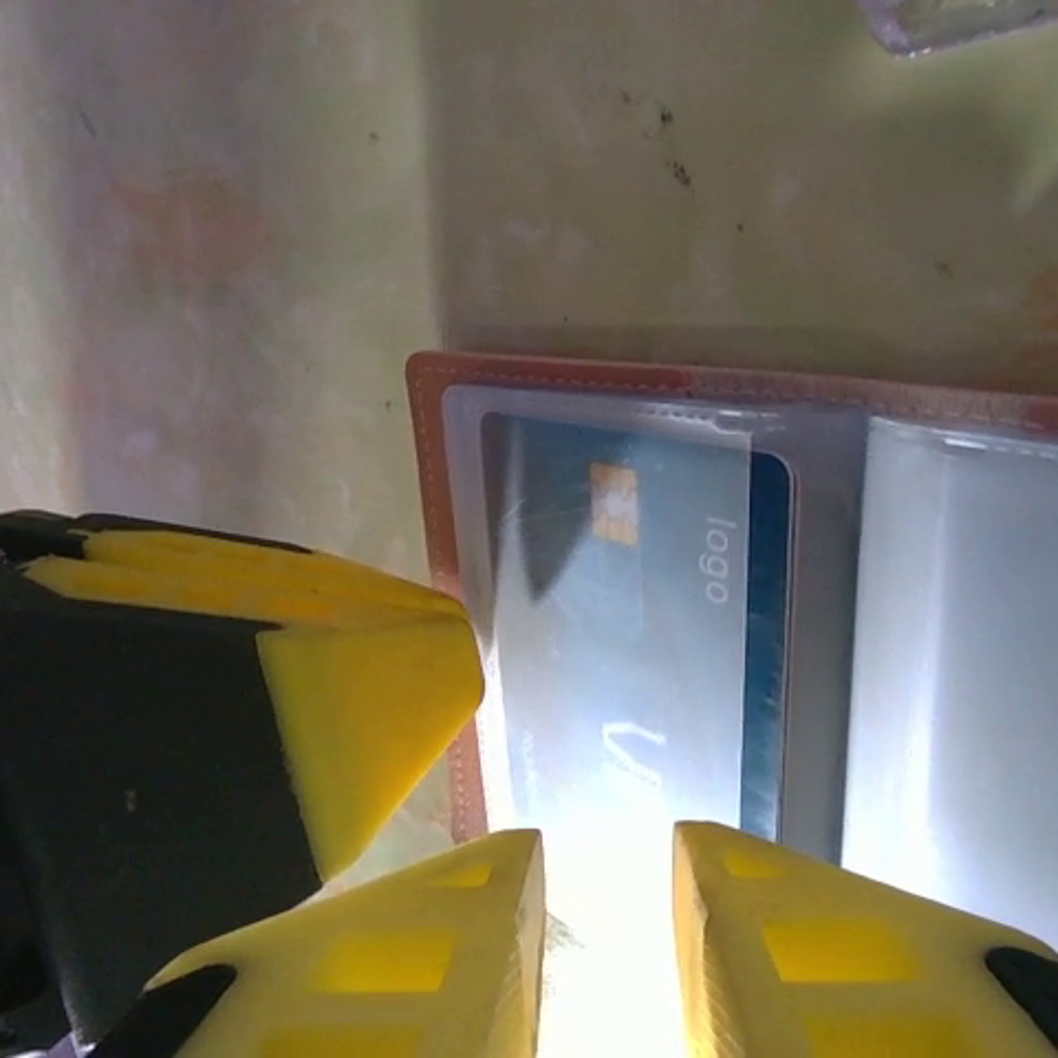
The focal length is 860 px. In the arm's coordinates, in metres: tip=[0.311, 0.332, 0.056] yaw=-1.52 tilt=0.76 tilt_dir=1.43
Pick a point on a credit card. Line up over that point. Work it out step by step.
Credit card: pixel (644, 640)
Where the gripper would land: (749, 762)
Gap right in the image ≈ -0.017 m
Gap up in the image ≈ 0.013 m
Image right, in the arm's axes = (cos(yaw), sin(yaw)) = (cos(-1.52), sin(-1.52)) = (0.051, -0.999)
Image up, in the arm's axes = (-sin(yaw), cos(yaw)) = (0.999, 0.051)
Move = gap right × image right + gap up × image up = -0.017 × (0.051, -0.999) + 0.013 × (0.999, 0.051) = (0.012, 0.018) m
Target = tip + move = (0.311, 0.332) + (0.012, 0.018) = (0.323, 0.350) m
Length of the move = √(0.012² + 0.018²) = 0.022 m
Lined up already (within 0.02 m)? 0.022 ≥ 0.02, so no
